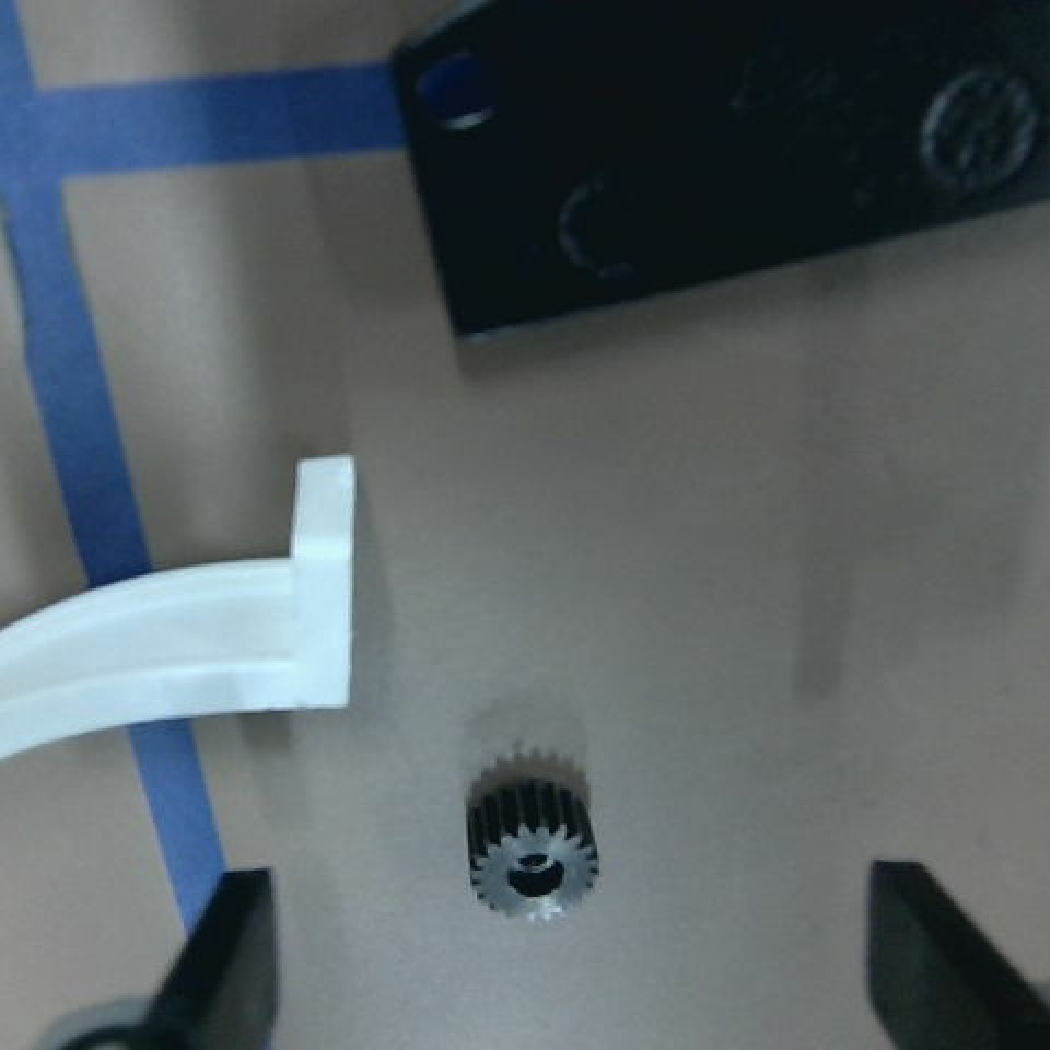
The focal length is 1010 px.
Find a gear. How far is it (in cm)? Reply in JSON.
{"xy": [528, 830], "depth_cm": 16.1}
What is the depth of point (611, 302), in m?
0.12
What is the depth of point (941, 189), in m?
0.12
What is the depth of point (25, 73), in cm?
11.8
